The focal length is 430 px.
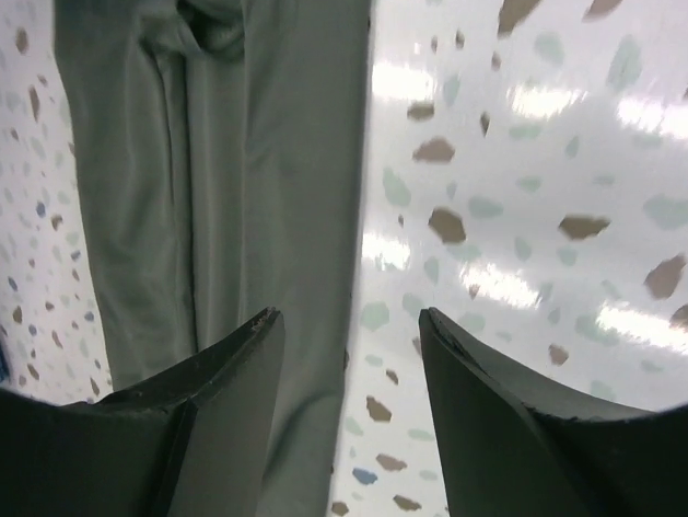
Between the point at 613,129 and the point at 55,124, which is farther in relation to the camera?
the point at 55,124

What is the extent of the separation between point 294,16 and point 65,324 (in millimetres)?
364

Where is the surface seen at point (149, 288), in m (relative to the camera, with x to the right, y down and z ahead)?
(-0.149, 0.023, 0.332)

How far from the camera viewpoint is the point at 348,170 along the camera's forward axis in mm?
231

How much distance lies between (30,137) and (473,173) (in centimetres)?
36.8

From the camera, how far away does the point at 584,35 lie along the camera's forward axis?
173mm

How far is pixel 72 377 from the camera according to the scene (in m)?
0.437

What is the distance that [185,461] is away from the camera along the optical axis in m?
0.063

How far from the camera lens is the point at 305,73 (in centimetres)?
23.1

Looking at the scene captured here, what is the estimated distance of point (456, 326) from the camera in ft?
0.394

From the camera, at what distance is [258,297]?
27.9 centimetres

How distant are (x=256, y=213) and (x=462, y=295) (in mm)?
127

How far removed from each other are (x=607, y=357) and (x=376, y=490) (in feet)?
0.576

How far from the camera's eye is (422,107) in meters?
0.211

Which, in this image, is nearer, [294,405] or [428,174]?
[428,174]

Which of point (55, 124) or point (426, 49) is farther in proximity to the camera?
point (55, 124)

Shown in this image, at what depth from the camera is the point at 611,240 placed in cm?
18.7

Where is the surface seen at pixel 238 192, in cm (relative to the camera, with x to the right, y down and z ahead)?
(-6.5, -4.1, 27.0)

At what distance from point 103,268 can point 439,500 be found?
0.296m

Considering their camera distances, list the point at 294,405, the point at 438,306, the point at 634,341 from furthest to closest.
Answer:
the point at 294,405
the point at 438,306
the point at 634,341

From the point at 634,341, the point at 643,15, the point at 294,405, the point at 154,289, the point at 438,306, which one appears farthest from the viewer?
the point at 154,289

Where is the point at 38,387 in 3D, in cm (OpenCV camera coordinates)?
(-33.8, 14.2, 47.7)

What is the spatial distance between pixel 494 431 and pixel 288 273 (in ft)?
0.662
